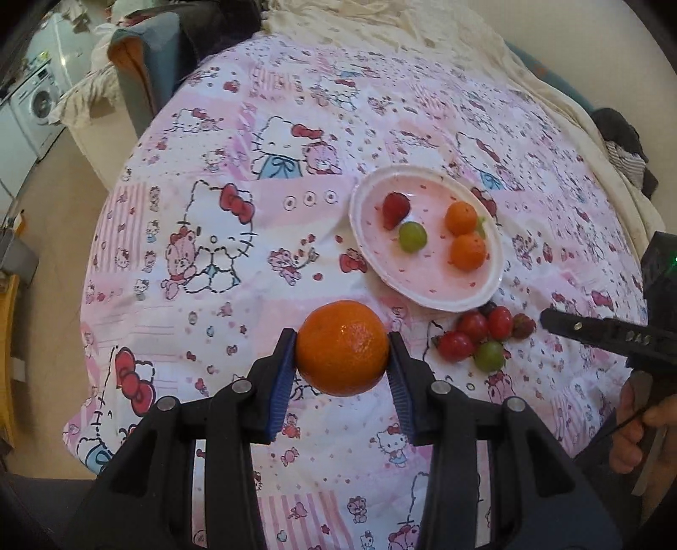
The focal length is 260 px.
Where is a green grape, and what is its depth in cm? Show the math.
Location: (412, 233)
Endpoints: (412, 221), (412, 252)
Size in the image = 252 - 221 = 31 px
True size ≈ 3.3 cm
Distance = focal length * true size / size in the image = 260 * 3.3 / 31 = 27.7 cm
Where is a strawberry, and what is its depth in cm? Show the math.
Location: (396, 205)
Endpoints: (384, 200), (402, 219)
Size in the image = sqrt((402 - 384)^2 + (219 - 200)^2) = 26 px
True size ≈ 2.9 cm
Distance = focal length * true size / size in the image = 260 * 2.9 / 26 = 29.0 cm
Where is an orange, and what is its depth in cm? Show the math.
Location: (342, 340)
Endpoints: (295, 348), (389, 348)
Size in the image = 389 - 295 = 94 px
True size ≈ 3.8 cm
Distance = focal length * true size / size in the image = 260 * 3.8 / 94 = 10.5 cm
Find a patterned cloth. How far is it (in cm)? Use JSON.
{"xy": [210, 254], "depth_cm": 23.1}
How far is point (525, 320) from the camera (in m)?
0.24
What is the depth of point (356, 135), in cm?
34.1
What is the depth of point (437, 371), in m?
0.22
